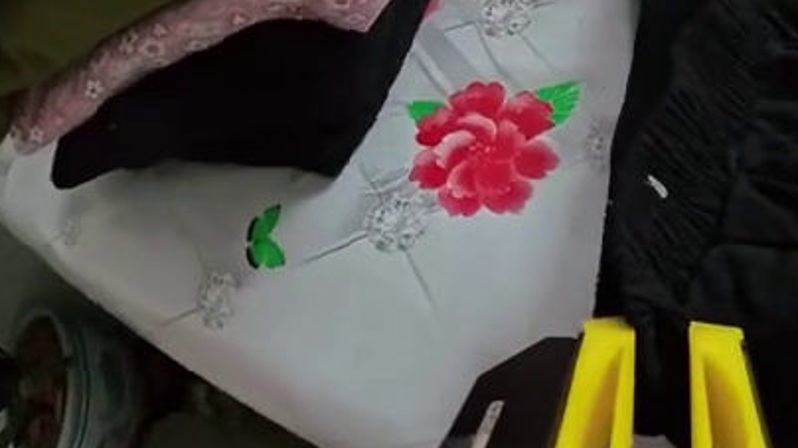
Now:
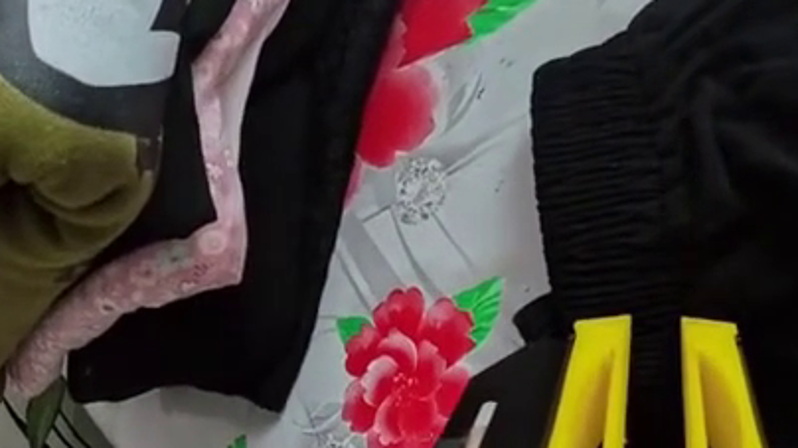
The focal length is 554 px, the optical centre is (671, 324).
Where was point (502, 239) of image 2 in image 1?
[584, 55]
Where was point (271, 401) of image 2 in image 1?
[326, 166]
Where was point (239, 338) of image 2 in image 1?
[325, 95]
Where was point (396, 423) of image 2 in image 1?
[470, 181]
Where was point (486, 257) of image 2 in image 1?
[569, 66]
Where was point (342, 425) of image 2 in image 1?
[410, 185]
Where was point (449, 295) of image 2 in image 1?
[530, 89]
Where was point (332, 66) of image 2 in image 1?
out of view
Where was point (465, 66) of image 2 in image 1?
out of view
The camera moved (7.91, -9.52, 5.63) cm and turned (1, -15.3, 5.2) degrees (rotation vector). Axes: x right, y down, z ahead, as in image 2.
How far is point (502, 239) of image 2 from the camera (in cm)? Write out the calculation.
Match in image 1: (584, 55)
Lens distortion: too large to triangulate
Depth by eye: about 20.7 cm
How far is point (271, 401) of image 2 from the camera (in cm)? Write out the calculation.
Match in image 1: (326, 166)
Lens distortion: too large to triangulate
Depth by eye: about 21.5 cm
